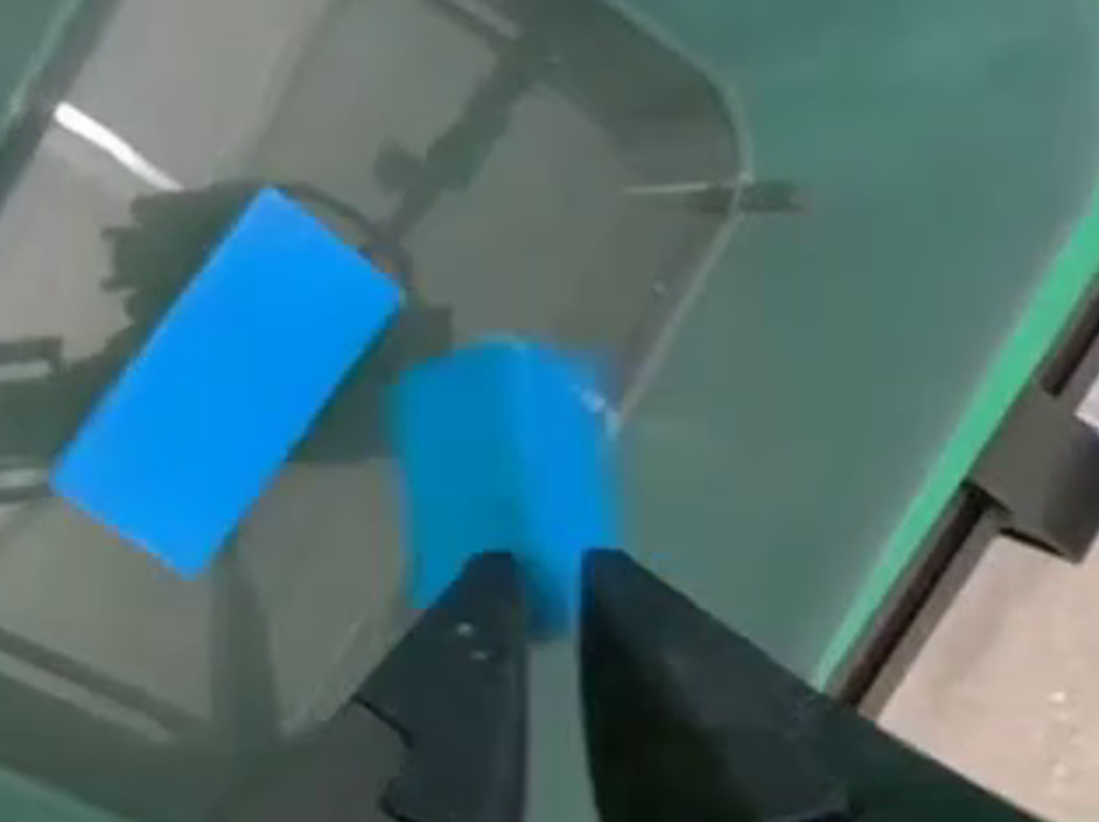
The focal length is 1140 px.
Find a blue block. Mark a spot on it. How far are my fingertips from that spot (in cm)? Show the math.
Where the fingertips would meet: at (541, 606), depth ≈ 11.0 cm
Blue block: at (204, 414), depth ≈ 18.4 cm
Ahead = object depth - fingertip depth = 18.4 - 11.0 = 7.4 cm
Right of the fingertips ≈ -4.8 cm
Down from the fingertips ≈ -1.8 cm
Distance = √(ahead² + right² + down²) = √(7.4² + (-4.8)² + (-1.8)²) = 9.0 cm
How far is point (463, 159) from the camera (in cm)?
20.7
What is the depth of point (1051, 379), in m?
0.247
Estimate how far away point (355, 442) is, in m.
0.210
